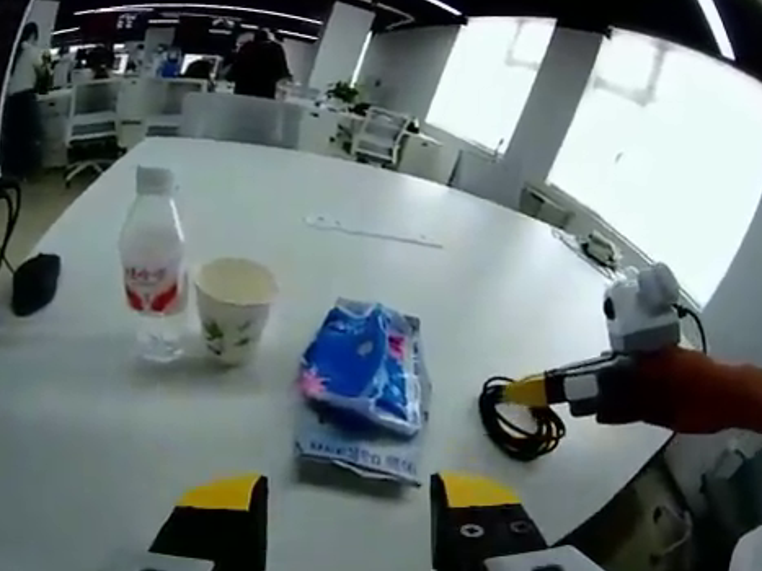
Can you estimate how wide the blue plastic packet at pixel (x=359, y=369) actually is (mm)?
~114 millimeters

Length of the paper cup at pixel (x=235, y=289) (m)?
~0.094 meters

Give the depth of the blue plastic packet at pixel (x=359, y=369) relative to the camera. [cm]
~31.0 centimeters

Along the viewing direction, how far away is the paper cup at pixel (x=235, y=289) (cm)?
~28.3 centimeters

